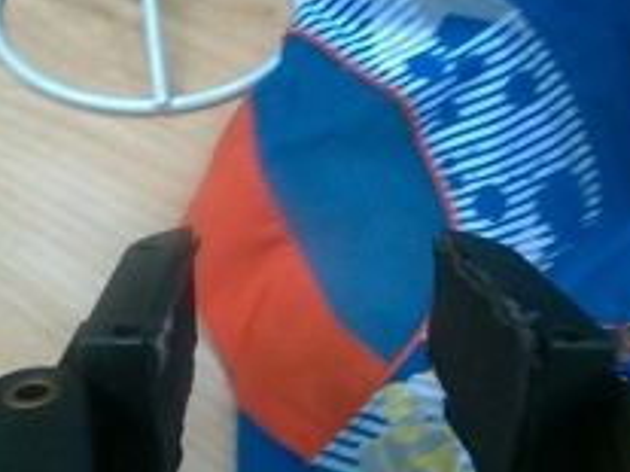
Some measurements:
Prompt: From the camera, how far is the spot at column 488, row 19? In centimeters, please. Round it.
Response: I'd estimate 21cm.

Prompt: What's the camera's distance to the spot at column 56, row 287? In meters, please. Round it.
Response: Around 0.20m.

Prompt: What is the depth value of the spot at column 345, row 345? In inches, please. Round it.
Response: It's about 7in away.

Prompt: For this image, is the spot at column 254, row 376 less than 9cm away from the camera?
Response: No.

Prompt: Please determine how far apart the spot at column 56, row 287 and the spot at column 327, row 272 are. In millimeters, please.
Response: ~87mm

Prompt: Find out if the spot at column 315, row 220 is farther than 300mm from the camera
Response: No.

